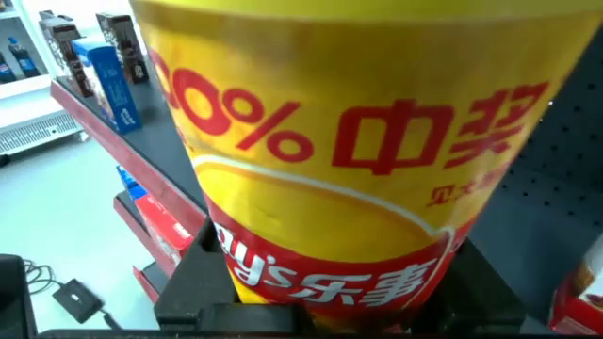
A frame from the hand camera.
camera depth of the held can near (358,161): 4.2 cm
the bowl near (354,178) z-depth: no bowl in this image
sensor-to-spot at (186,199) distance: 37.5 cm
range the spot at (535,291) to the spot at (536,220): 9.0 cm
